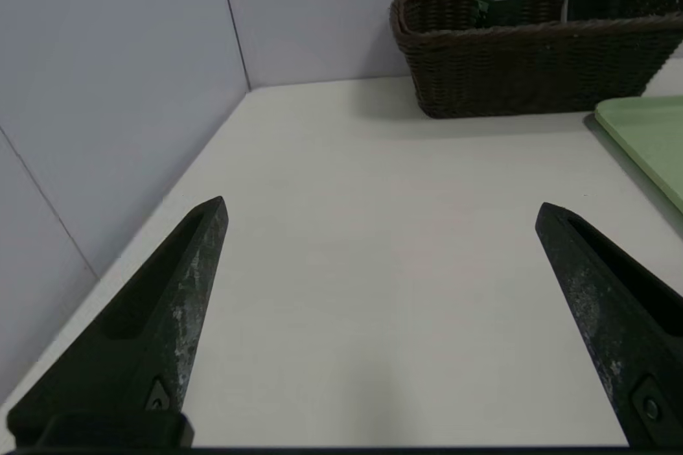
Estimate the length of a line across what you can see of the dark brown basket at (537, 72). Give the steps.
Real span: about 25.6 cm
Edge pixels: (404, 56), (681, 42)
Span in pixels = sqrt((681 - 404)^2 + (56 - 42)^2) = 277 px
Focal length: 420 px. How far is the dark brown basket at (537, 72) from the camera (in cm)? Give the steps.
Distance from the camera = focal length * real span / span in pixels = 420 * 25.6 / 277 = 38.8 cm
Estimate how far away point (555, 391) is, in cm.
20.5
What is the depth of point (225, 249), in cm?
32.8
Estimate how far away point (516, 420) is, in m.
0.196
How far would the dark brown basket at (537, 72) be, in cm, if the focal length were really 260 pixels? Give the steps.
Distance from the camera = focal length * real span / span in pixels = 260 * 25.6 / 277 = 24.0 cm
